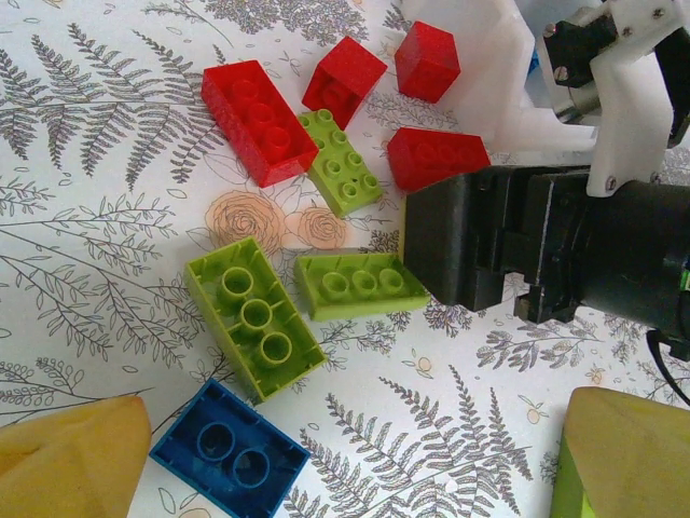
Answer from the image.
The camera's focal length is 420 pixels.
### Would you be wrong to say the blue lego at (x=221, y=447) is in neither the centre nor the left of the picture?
yes

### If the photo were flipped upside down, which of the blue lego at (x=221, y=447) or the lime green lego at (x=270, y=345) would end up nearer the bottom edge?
the lime green lego

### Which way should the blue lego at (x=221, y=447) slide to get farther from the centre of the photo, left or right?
left

